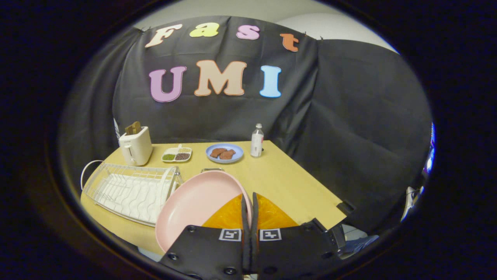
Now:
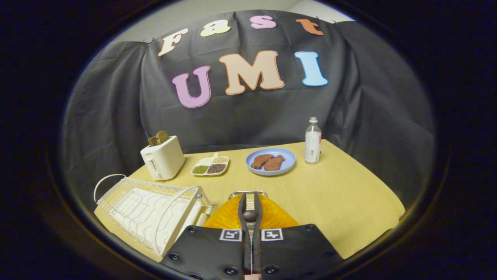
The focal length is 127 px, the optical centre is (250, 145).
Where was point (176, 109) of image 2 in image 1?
[146, 101]
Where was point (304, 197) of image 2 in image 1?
[248, 178]
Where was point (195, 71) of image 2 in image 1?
[172, 69]
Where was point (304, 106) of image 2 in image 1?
[256, 112]
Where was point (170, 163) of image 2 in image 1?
[143, 151]
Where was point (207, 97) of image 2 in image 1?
[177, 95]
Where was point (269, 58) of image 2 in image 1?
[238, 68]
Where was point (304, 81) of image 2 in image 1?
[261, 92]
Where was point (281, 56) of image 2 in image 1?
[248, 68]
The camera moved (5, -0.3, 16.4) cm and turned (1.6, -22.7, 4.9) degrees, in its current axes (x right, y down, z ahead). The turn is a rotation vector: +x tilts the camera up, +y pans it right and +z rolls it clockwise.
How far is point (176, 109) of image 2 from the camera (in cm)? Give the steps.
In image 1: (146, 101)
Lens distortion: too large to triangulate
Estimated depth: about 78.1 cm
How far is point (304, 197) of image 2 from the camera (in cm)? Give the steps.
In image 1: (248, 178)
Lens distortion: too large to triangulate
Estimated depth: about 30.8 cm
